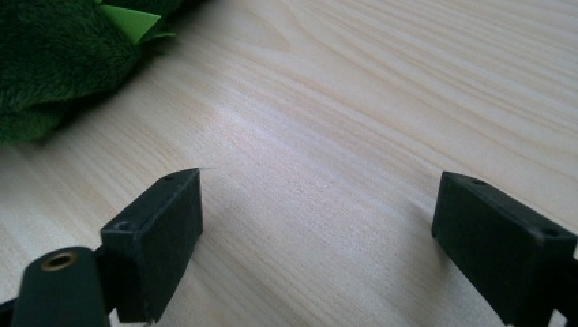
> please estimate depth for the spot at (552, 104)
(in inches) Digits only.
5.1
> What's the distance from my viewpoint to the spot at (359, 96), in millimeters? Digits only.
132
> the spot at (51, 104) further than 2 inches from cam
Yes
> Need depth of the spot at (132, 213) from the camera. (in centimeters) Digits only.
6.3
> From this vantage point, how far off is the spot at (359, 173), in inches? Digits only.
4.5
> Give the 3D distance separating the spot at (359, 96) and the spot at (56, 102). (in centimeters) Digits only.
12.4
